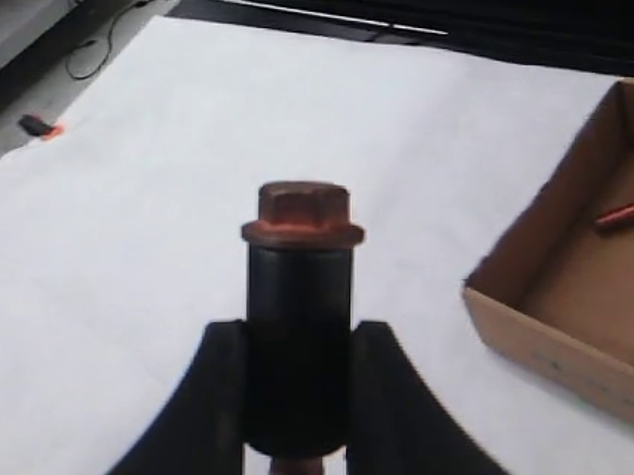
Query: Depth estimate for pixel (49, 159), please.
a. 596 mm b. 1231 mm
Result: a
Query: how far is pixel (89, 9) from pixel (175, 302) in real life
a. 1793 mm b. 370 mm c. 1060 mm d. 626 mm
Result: a
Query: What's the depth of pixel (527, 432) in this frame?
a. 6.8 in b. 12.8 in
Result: b
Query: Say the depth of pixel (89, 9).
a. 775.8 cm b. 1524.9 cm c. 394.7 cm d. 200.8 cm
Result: d
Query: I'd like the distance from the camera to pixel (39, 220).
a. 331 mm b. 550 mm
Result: b
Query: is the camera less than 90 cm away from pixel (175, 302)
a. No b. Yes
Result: b
